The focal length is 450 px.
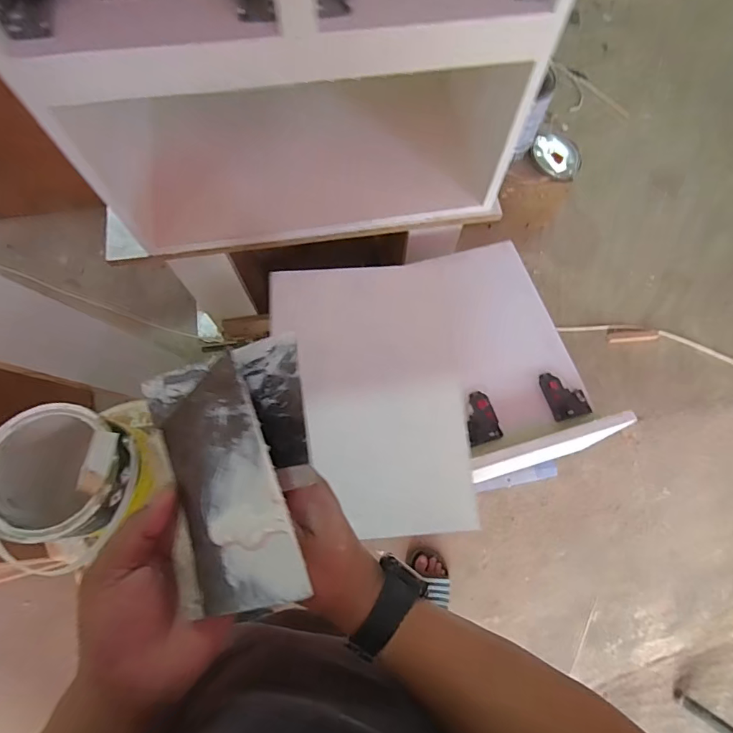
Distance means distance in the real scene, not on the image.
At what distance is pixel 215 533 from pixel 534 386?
66.3cm

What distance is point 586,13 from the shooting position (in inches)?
67.90

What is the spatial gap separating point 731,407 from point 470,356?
97.0 cm

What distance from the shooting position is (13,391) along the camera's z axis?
75.3cm

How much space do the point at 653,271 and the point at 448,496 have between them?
4.372 ft

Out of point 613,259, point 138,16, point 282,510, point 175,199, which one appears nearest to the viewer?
point 282,510

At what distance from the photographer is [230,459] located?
0.888ft

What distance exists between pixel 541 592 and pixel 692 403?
26.64 inches

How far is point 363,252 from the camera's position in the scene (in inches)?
53.76

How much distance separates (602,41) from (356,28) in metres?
1.75

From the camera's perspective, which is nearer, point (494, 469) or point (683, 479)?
point (494, 469)

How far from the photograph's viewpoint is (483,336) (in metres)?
0.80

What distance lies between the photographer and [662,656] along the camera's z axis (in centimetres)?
116.2

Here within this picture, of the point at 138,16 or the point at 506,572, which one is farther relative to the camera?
the point at 506,572

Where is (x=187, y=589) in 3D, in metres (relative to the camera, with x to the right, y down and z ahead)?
(-0.105, 0.132, 0.277)

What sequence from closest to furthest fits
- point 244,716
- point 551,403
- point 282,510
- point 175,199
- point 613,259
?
point 282,510, point 244,716, point 551,403, point 175,199, point 613,259

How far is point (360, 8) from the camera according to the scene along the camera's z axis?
516 mm

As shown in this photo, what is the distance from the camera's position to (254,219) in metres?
0.98

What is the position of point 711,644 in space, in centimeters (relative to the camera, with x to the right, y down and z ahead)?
(92.6, 74.4, 117.0)

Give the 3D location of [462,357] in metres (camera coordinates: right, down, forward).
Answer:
(0.173, -0.016, 0.791)

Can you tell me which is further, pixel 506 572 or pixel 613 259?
pixel 613 259

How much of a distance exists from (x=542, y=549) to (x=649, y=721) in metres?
0.51

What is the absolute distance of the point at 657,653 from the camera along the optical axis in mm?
1164
